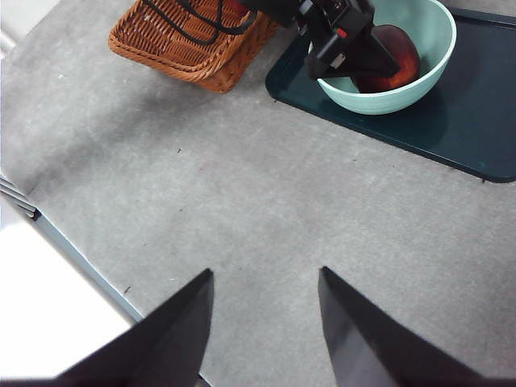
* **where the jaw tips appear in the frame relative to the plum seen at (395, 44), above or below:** Below.
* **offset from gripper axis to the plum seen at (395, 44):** 11 centimetres right / 8 centimetres up.
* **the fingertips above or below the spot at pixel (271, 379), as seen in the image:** Above.
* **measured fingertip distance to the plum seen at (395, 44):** 25 centimetres.
